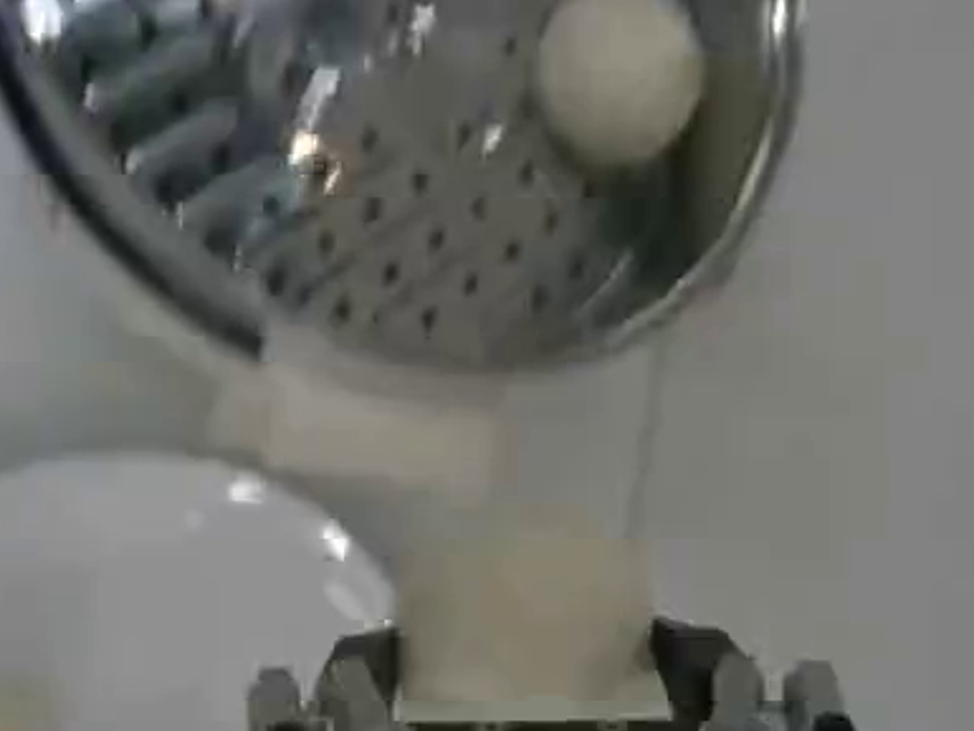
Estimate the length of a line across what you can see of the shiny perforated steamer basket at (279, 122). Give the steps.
Real size ≈ 26.1 cm
Edge pixels: (44, 172), (772, 172)
Size in pixels = 772 - 44 = 728 px
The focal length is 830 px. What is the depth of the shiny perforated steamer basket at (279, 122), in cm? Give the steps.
Depth = focal length * real size / size in pixels = 830 * 26.1 / 728 = 29.8 cm
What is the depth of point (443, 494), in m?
0.49
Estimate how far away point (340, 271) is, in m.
0.31
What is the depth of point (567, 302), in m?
0.36
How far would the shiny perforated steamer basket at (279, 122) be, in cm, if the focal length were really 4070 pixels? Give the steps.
Depth = focal length * real size / size in pixels = 4070 * 26.1 / 728 = 145.9 cm
